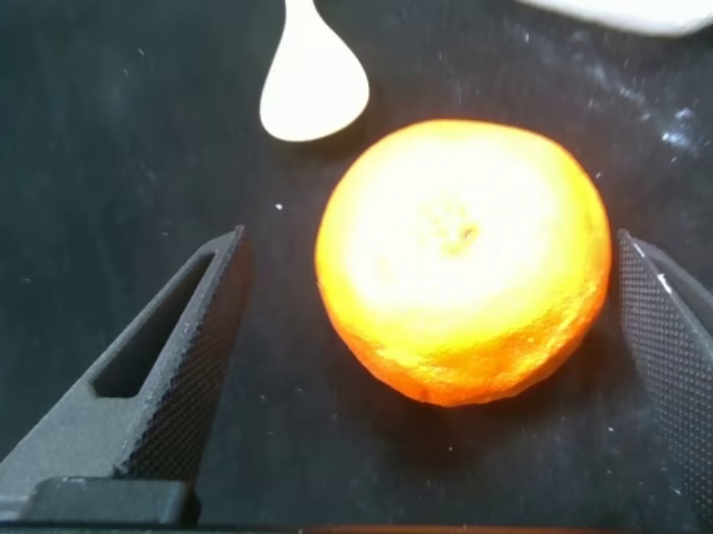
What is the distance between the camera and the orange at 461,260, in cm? Around 10.3 cm
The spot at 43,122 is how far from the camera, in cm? Around 21.5 cm
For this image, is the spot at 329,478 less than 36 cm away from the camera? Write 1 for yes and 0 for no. 1
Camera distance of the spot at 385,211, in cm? Around 11.2 cm
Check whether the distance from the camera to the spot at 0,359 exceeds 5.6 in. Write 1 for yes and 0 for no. 1
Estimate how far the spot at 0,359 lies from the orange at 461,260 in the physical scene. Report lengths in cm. Around 17.8 cm
